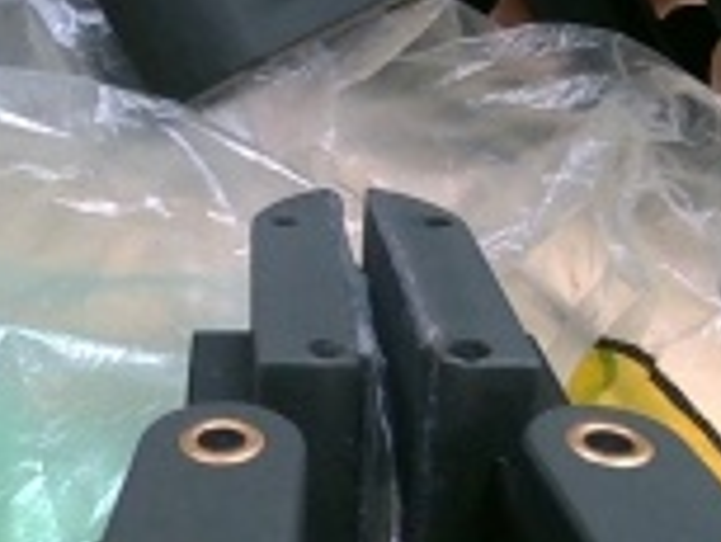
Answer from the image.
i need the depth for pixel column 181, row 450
approx. 2.7in

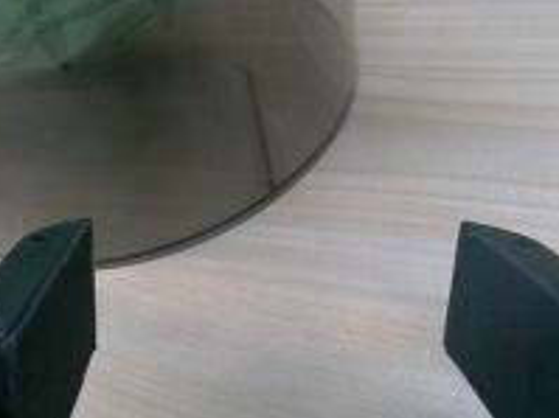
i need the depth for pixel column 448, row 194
approx. 6.0in

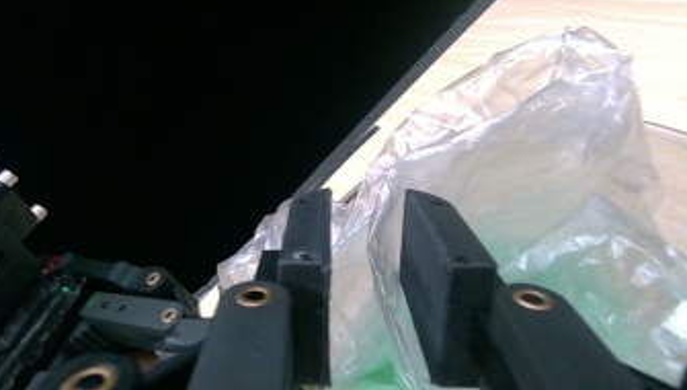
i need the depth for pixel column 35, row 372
approx. 5.8in

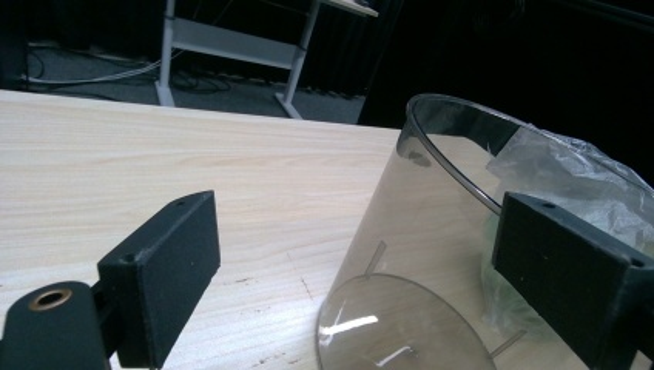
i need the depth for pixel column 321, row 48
approx. 96.6in

